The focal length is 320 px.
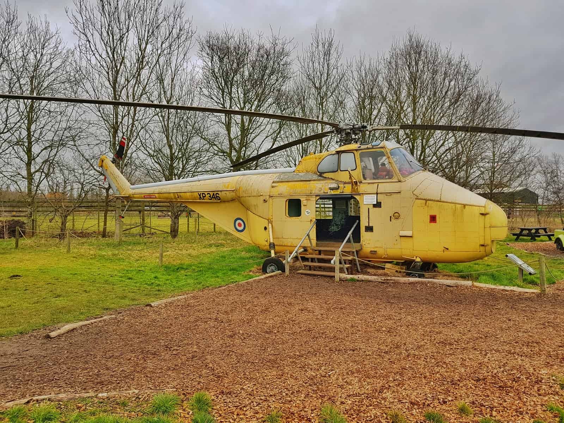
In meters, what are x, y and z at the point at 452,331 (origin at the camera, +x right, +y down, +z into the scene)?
(2.49, 1.76, 4.75)

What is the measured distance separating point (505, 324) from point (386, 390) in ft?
9.75

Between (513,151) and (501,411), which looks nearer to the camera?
(501,411)

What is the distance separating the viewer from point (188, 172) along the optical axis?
2094 cm

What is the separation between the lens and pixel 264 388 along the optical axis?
3.31 metres

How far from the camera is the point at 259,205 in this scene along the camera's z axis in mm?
10289

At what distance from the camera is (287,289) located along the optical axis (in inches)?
290

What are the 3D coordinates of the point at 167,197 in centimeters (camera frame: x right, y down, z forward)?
(-405, -51, 1150)

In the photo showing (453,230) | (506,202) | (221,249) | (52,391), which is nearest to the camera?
(52,391)

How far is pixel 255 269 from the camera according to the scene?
1079 cm

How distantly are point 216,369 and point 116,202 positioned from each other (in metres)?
18.5

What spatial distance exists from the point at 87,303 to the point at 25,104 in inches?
693

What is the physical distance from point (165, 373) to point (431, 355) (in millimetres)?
3144

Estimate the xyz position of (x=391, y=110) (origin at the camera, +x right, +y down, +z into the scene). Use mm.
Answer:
(6209, -5730, 18344)

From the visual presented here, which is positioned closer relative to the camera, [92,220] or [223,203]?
[223,203]

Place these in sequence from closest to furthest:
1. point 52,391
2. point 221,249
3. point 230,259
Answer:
point 52,391
point 230,259
point 221,249

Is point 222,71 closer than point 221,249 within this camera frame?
No

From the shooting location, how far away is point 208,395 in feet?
10.3

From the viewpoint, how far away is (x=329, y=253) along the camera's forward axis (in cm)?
956

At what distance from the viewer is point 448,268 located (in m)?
10.7

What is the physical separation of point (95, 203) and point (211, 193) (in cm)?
1578

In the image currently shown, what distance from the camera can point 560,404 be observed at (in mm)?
2916

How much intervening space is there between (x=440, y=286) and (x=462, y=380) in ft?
14.6
